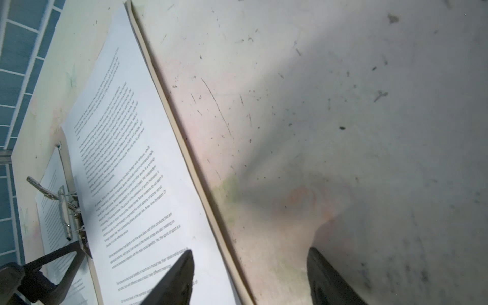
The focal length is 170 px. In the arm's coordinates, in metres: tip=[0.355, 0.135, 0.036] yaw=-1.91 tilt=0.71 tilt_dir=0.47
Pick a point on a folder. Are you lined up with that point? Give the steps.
Folder: at (185, 150)
Where the gripper would land if lowered straight down: (262, 241)
Offset right in the image ≈ -0.069 m
Offset up in the image ≈ 0.056 m
Image right, in the arm's axes = (cos(yaw), sin(yaw)) = (cos(-1.91), sin(-1.91)) = (-0.333, -0.943)
Image up, in the arm's axes = (-sin(yaw), cos(yaw)) = (0.943, -0.333)
Move = offset right · image right + offset up · image up = -0.069 · (-0.333, -0.943) + 0.056 · (0.943, -0.333) = (0.076, 0.046) m
New position = tip + move = (0.355, 0.135) + (0.076, 0.046) = (0.431, 0.181) m
Distance to move = √(0.076² + 0.046²) = 0.089 m
Lined up (within 0.02 m)? 0.089 ≥ 0.02, so no
